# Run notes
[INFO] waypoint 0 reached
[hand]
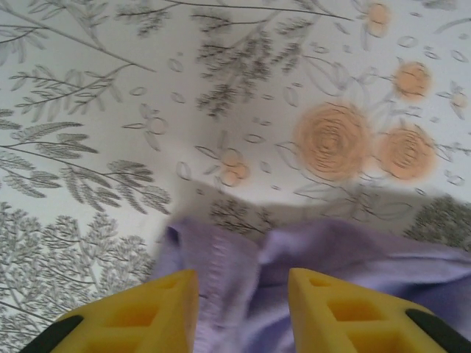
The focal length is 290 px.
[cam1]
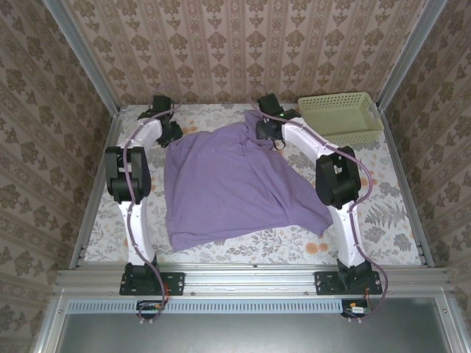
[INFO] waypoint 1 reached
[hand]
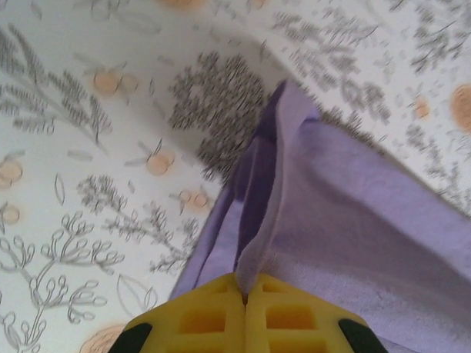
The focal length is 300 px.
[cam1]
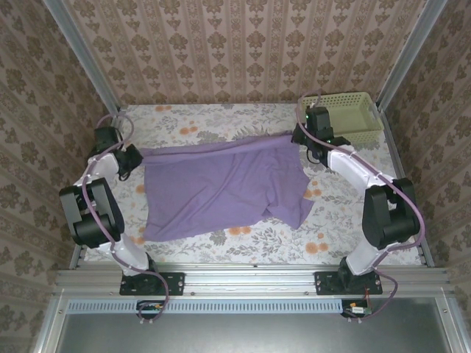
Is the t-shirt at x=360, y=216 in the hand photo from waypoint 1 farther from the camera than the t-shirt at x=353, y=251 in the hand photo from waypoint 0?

yep

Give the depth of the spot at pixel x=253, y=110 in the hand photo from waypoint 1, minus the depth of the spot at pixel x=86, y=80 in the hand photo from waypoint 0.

50 mm

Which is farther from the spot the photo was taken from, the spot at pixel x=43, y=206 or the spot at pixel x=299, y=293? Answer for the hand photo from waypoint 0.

the spot at pixel x=43, y=206

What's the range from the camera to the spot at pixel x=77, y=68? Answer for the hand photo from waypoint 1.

147 mm

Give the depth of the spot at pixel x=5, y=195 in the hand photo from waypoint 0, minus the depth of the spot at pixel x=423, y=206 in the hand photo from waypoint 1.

-97 mm

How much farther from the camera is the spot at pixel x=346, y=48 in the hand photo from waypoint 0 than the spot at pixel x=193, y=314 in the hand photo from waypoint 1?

72 mm

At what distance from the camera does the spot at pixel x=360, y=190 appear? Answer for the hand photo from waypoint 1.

202 mm

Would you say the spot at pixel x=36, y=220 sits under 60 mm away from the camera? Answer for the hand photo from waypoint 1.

nope

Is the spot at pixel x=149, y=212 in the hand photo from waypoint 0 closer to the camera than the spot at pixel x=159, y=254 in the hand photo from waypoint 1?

yep

